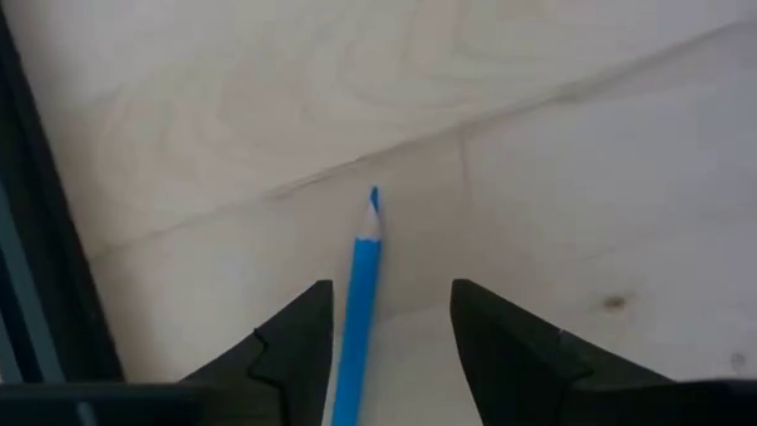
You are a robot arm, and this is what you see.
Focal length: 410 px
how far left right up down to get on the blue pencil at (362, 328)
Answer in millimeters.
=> 9mm to the left and 15mm down
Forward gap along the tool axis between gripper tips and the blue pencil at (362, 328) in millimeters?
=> 9mm
